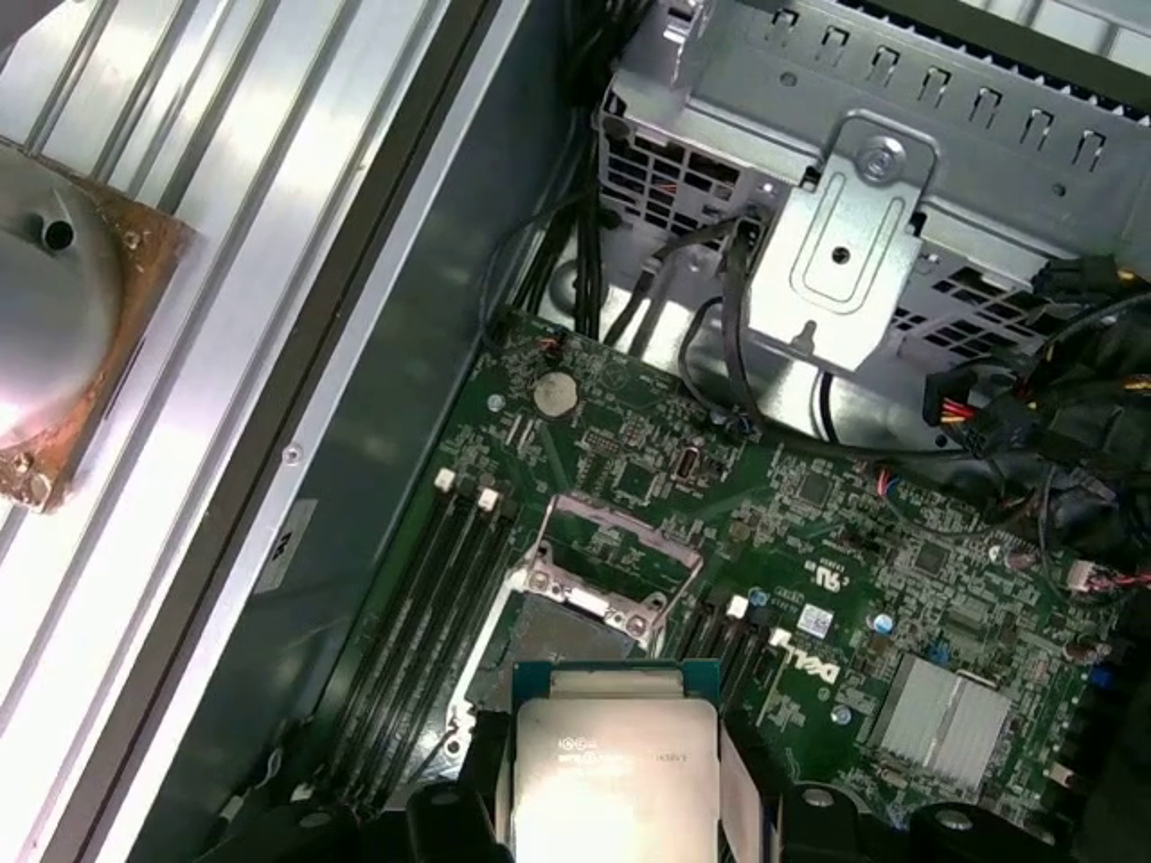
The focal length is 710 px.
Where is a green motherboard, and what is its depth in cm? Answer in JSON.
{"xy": [873, 606], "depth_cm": 31.1}
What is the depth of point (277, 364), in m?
0.174
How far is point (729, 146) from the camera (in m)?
0.248
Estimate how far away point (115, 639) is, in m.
0.341
